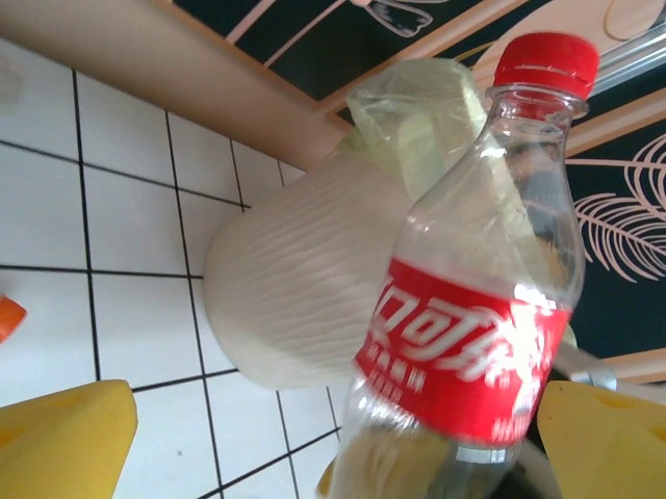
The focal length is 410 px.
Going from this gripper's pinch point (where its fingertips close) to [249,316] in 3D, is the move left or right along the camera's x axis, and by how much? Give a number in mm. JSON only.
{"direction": "left", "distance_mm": 78}

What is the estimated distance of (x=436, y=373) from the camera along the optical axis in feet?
0.412

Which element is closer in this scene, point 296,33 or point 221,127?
point 296,33

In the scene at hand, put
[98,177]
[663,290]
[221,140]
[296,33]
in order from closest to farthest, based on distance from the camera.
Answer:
[98,177] → [296,33] → [221,140] → [663,290]

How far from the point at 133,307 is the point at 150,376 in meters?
0.061

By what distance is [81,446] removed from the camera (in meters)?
0.076

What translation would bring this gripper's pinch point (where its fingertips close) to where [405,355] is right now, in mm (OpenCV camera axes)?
(22, -1, 38)

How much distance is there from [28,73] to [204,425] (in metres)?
0.342

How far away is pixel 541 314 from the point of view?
12.2cm

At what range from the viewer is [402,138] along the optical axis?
0.293 metres

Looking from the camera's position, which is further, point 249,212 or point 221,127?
point 221,127

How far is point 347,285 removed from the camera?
322 mm

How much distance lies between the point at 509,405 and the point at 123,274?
333mm

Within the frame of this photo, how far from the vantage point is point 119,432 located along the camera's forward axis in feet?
0.290

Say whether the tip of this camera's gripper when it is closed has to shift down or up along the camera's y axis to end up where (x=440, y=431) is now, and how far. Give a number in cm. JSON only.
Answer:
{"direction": "down", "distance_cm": 2.2}

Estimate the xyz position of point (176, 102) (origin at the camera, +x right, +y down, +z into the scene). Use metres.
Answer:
(-0.178, -0.172, 0.471)

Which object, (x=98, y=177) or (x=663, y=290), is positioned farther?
(x=663, y=290)

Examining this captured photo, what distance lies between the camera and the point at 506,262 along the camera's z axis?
0.407ft

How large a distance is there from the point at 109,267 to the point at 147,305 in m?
0.046

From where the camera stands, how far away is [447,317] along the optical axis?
0.409ft

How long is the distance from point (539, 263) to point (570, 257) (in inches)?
0.51

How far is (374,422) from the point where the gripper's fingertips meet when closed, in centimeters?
6.2

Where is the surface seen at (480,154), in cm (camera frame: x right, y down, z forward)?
(5.1, -3.4, 14.1)

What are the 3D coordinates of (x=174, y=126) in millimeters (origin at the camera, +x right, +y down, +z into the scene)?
(-180, -144, 469)

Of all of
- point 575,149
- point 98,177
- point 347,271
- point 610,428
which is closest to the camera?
point 610,428

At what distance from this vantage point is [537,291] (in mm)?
122

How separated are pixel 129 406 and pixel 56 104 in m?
0.367
